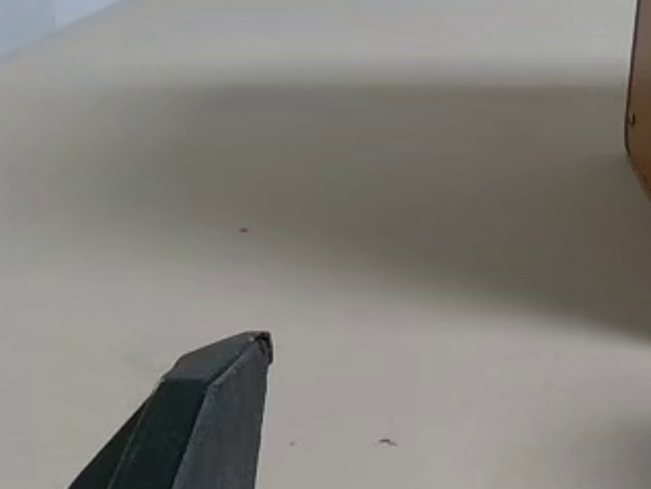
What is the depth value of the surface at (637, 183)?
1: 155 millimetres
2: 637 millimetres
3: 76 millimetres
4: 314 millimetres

4

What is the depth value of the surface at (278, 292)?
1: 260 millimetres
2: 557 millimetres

1

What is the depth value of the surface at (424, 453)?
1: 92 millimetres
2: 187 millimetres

2

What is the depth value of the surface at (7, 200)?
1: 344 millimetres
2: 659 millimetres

1

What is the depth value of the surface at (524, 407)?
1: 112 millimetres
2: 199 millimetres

2

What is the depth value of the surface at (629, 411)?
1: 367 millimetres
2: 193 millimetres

2

